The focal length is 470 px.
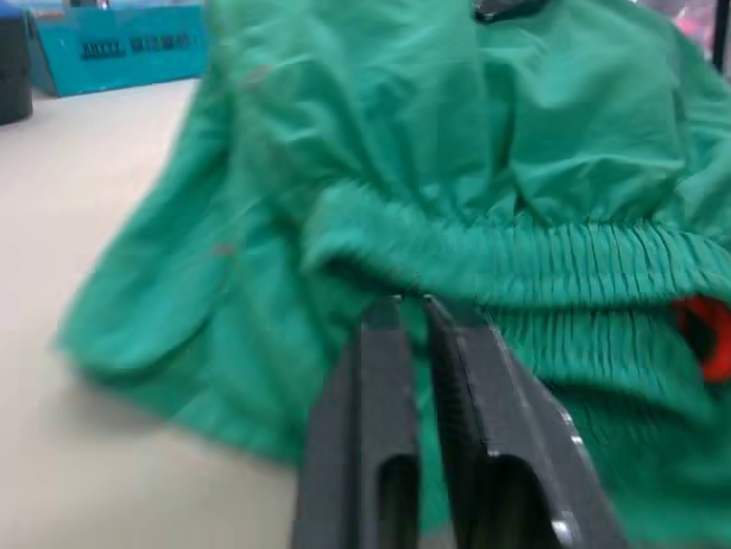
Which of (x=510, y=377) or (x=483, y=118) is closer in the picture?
(x=510, y=377)

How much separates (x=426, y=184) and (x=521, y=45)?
2.41 inches

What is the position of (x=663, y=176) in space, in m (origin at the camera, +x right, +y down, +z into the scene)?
(0.071, -0.023, 0.111)

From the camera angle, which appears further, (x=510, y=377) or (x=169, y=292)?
(x=169, y=292)

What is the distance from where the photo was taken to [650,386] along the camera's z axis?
0.328 ft

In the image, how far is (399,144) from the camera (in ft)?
0.387

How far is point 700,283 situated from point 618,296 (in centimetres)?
1.6

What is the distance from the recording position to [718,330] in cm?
10.4

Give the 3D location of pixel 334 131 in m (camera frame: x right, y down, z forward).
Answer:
(-0.007, -0.034, 0.111)

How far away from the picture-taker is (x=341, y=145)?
0.111 m

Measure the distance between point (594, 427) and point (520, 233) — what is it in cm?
4.7

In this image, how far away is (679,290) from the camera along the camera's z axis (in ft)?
0.323

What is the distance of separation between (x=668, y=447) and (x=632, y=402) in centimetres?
1.4

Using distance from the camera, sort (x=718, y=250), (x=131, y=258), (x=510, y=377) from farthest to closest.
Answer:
(x=131, y=258) > (x=718, y=250) > (x=510, y=377)

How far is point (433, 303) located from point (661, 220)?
0.210 ft

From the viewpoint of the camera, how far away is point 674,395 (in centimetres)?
10.0

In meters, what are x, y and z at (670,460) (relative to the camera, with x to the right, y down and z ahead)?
(0.068, 0.041, 0.103)

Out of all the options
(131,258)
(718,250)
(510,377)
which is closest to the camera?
(510,377)

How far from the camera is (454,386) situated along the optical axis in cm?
6.8

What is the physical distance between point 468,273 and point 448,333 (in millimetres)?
34

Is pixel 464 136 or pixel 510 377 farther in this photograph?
pixel 464 136

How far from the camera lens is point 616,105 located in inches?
4.80

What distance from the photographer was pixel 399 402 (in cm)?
6.4
